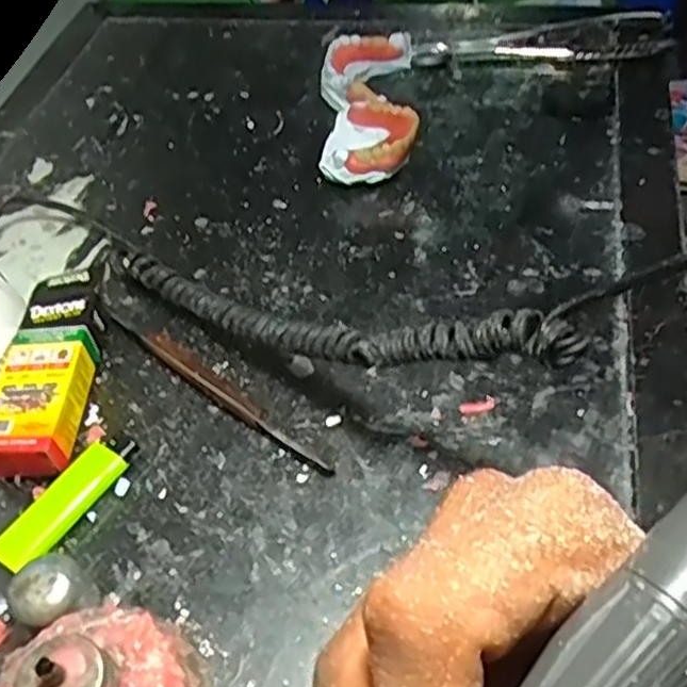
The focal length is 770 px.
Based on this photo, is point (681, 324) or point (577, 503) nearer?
point (577, 503)

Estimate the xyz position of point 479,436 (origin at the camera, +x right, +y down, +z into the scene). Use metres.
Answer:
(0.065, 0.044, 0.364)

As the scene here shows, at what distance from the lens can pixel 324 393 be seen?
388 mm

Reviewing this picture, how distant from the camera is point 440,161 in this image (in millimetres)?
501

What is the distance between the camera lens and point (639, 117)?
512 millimetres

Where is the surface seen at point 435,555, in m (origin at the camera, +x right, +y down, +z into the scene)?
(0.017, 0.039, 0.140)

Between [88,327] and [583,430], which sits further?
[88,327]

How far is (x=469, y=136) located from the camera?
1.675ft

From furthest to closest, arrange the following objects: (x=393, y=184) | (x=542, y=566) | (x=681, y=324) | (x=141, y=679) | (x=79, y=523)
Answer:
(x=393, y=184) → (x=681, y=324) → (x=79, y=523) → (x=141, y=679) → (x=542, y=566)

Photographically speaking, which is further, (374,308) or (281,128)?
(281,128)

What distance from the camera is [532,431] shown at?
1.195 feet

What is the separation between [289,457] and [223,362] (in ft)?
0.235

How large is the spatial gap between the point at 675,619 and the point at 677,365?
278 mm

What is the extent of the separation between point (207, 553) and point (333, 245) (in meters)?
0.199

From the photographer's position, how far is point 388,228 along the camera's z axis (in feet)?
1.524

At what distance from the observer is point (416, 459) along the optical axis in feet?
1.179

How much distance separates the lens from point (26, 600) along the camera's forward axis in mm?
302

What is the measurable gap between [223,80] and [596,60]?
0.272m

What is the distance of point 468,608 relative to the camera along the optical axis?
132 millimetres

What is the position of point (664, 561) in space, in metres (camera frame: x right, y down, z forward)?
(0.057, 0.039, 0.137)

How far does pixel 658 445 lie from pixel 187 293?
0.822ft

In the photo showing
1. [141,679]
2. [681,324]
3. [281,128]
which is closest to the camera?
[141,679]

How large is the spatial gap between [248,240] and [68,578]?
0.229 m
